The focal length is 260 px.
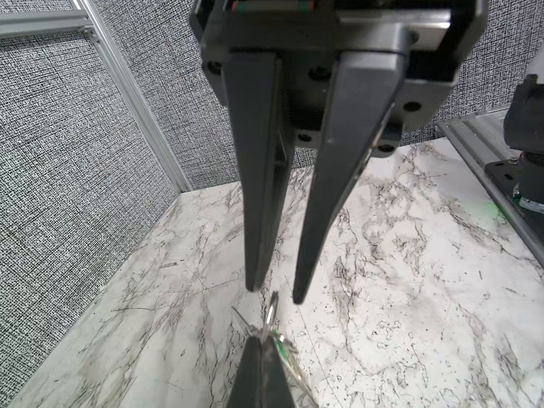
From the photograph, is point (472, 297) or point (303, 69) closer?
point (303, 69)

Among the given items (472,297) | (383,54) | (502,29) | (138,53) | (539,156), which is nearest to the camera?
(383,54)

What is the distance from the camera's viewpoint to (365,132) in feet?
0.271

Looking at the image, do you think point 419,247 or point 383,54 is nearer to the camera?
point 383,54

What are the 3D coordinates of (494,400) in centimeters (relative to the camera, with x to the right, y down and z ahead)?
(18.3, 15.1, 22.3)

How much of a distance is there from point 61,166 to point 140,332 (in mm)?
385

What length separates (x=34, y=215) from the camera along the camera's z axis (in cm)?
47.3

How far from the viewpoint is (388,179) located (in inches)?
19.99

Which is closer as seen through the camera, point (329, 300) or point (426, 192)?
point (329, 300)

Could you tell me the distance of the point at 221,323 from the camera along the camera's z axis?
0.366 metres

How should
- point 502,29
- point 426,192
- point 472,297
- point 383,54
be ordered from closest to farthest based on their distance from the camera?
point 383,54 → point 472,297 → point 426,192 → point 502,29

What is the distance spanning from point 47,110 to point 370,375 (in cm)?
71.2

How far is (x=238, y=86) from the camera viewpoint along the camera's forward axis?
90 millimetres

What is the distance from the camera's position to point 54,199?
51.0cm

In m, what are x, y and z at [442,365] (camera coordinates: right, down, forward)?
(0.159, 0.142, 0.252)

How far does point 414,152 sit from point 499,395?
42.0 cm

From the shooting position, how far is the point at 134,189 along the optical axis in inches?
27.30

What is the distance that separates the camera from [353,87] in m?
0.082

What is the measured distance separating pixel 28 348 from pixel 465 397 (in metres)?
0.634

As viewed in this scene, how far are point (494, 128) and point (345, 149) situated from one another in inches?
23.90

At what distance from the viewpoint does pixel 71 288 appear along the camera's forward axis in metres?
0.510

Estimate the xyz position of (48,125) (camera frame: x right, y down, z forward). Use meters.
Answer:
(-0.471, -0.154, 0.515)

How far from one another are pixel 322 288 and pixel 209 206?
15.46 inches
